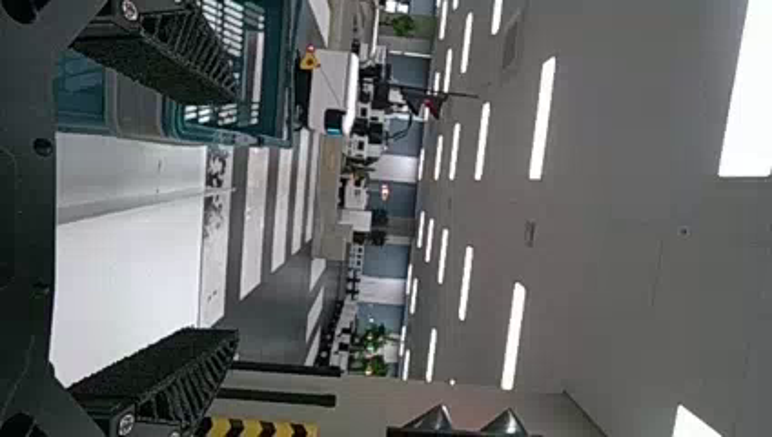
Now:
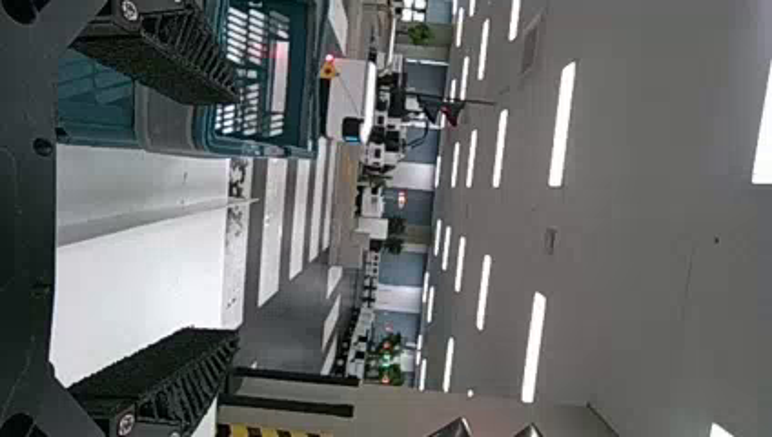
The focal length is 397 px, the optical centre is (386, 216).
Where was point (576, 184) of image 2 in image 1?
[555, 178]
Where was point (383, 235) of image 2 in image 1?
[366, 228]
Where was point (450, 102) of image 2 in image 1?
[434, 95]
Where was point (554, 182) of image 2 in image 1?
[534, 176]
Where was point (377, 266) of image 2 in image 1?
[361, 259]
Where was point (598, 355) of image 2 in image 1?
[574, 343]
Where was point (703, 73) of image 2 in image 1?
[675, 70]
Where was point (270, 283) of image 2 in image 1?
[252, 275]
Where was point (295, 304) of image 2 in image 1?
[278, 297]
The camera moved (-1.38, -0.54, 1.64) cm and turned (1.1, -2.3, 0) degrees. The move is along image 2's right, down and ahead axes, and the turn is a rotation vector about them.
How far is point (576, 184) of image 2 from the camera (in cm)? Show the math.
Match in image 1: (555, 178)
Lens distortion: small
With the camera's turn undone = (555, 178) rotated by (-1.1, 2.3, 0) degrees = (574, 185)
Disparity in x = 574 - 576 = -2 px, too small to triangulate
Depth ~ 368.9 cm
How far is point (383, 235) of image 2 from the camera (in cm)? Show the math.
Match in image 1: (366, 228)
Lens distortion: small
With the camera's turn undone = (366, 228) rotated by (-1.1, 2.3, 0) degrees = (382, 236)
Disparity in x = 382 - 383 = -1 px, too small to triangulate
Depth ~ 1139.0 cm
